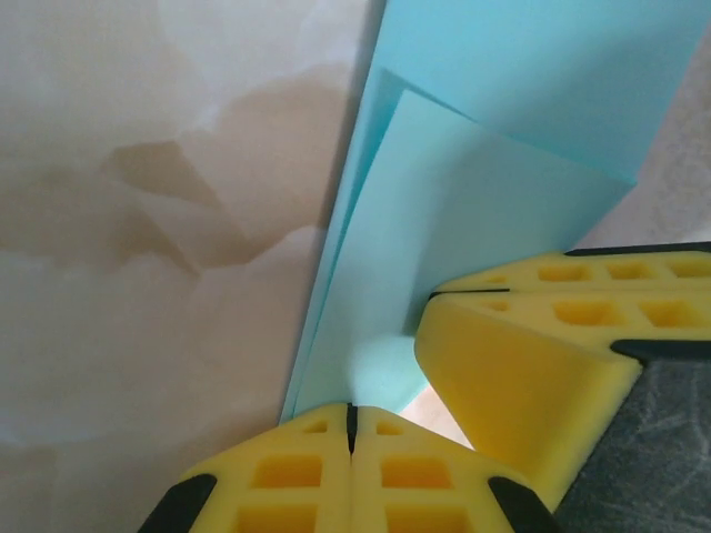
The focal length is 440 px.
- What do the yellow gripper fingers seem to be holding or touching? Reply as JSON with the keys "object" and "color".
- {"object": "folded sheet that looks like paper", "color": "light blue"}
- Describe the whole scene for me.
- Yellow gripper fingers with black parts reach in from the bottom and right edges, close to a folded light blue sheet that looks like paper. On the left is a pale beige surface with brownish patches and shadows. A dark, scratched surface shows in the lower right corner.
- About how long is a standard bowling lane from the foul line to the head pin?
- It is 60 feet, or about 18.3 metres.
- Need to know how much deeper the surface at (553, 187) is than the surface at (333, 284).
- roughly 0.024 m
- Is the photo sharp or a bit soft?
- The photo is a bit soft, with little fine detail in the surfaces.
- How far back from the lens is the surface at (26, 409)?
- roughly 0.061 m
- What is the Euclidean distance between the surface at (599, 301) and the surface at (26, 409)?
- roughly 0.092 m
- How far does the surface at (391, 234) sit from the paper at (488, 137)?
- roughly 0.029 m
